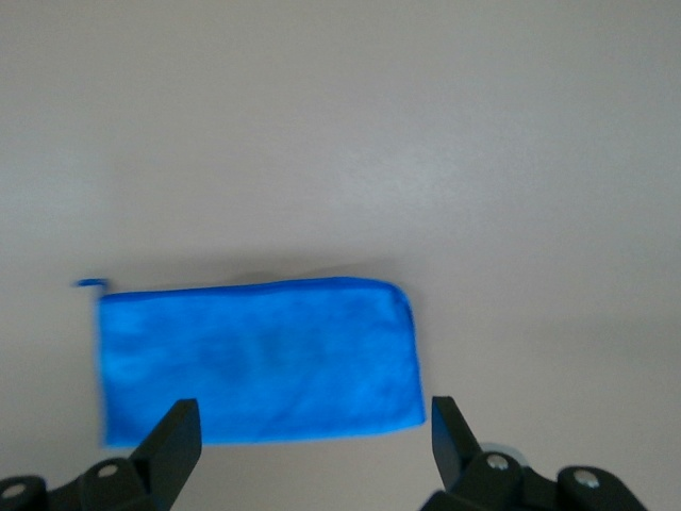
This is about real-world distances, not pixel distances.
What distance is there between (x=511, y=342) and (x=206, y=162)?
32.6 centimetres

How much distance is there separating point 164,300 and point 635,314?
436 mm

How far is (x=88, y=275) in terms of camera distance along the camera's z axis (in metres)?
0.379

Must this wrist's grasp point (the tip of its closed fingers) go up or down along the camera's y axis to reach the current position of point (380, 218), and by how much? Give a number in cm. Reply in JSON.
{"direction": "up", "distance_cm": 9.5}

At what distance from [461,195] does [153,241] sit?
0.283 m

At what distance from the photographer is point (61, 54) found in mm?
360

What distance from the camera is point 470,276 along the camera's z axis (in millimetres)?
380

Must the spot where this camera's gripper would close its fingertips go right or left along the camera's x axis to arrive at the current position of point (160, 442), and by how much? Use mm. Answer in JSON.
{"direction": "left", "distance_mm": 43}

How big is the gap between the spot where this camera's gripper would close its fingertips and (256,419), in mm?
251

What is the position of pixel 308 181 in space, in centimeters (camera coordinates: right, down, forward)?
(-3.2, -6.8, 37.1)

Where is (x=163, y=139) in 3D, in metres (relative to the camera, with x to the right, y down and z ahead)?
(-0.161, -0.105, 0.367)

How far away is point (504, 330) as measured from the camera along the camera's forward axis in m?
0.384

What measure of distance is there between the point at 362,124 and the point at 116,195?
0.760ft

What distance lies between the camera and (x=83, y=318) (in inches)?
15.09

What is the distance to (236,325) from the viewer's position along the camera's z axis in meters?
0.374

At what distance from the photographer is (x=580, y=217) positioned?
1.225 ft

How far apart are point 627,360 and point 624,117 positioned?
0.736 feet

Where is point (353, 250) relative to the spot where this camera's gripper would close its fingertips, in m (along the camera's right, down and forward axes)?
(0.021, -0.066, 0.215)

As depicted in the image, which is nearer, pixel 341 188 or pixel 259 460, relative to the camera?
pixel 341 188

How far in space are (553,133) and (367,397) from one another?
0.964ft

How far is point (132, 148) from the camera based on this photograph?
14.48 inches

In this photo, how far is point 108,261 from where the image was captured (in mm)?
378

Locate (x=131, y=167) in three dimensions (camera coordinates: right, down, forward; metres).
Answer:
(-0.191, -0.081, 0.369)
